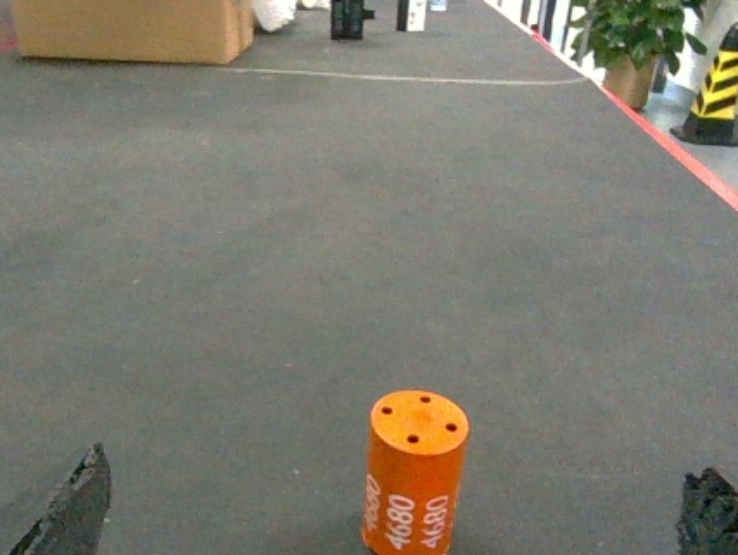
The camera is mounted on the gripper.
Prompt: Estimate how far point (305, 114) lies from point (593, 327) in the physical scene.
Response: I'd say 0.680 m.

Prompt: Which one is more in the foreground, point (507, 500) or point (464, 334)?
Response: Going with point (507, 500).

Prompt: How far away from the viewer does point (730, 305) sit?
Response: Looks like 0.622 m.

Prompt: If I'm looking through this camera, how far away is point (394, 526)?
Response: Around 0.324 m.

